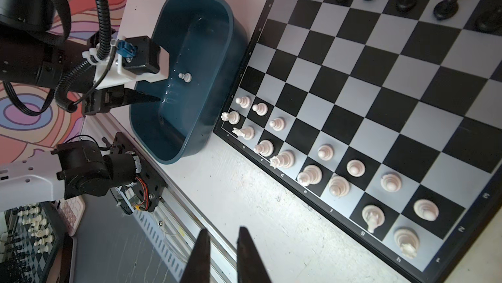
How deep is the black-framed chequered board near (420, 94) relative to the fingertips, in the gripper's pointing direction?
12.7 cm
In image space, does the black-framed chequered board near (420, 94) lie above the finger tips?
yes
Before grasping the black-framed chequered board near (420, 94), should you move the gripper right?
yes
